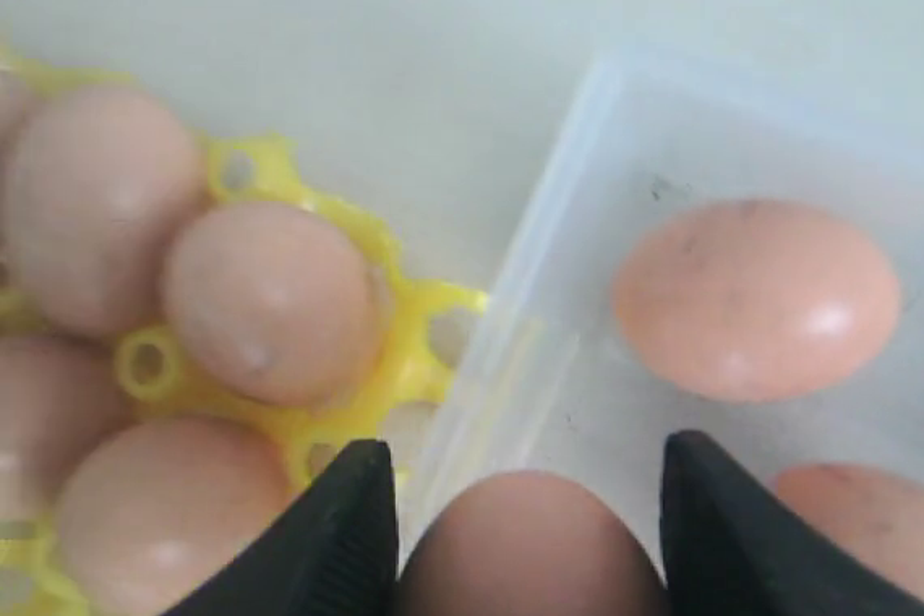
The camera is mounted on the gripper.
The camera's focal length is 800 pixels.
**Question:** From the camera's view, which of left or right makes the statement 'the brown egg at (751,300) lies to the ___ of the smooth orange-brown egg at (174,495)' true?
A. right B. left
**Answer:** A

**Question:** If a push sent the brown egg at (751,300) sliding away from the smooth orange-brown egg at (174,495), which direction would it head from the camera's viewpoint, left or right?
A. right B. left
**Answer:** A

